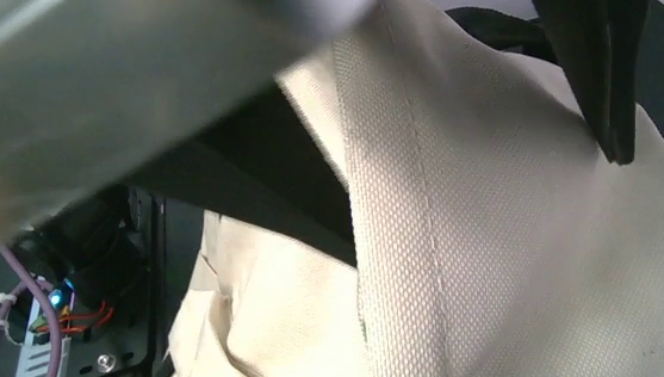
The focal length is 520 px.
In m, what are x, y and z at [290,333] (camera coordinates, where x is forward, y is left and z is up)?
(0.239, 0.018, -0.065)

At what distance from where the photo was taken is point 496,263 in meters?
0.104

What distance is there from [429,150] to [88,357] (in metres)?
0.469

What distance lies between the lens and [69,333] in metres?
0.498

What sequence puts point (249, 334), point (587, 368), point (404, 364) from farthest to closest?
point (249, 334)
point (587, 368)
point (404, 364)

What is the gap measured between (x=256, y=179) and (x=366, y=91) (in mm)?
29

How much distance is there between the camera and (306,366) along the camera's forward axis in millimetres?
230

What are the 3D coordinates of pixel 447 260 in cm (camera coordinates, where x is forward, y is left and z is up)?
(9.9, -2.3, -1.4)

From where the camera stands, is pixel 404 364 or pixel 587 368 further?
pixel 587 368

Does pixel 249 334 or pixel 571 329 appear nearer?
pixel 571 329

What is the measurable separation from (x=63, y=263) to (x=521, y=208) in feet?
1.378

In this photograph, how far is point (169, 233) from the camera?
577 mm

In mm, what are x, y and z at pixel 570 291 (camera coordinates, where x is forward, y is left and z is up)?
(117, -56, -24)

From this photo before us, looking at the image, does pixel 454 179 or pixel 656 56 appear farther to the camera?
pixel 656 56

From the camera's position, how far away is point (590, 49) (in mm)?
90

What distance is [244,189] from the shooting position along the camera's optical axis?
0.312ft

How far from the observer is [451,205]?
10.3 centimetres

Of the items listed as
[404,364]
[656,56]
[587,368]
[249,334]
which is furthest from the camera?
[656,56]

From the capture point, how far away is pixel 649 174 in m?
0.139

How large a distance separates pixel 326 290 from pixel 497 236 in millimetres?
135

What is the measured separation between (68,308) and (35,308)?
0.052 meters

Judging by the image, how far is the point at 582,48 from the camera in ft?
0.303

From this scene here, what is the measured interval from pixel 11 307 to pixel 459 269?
0.560 m
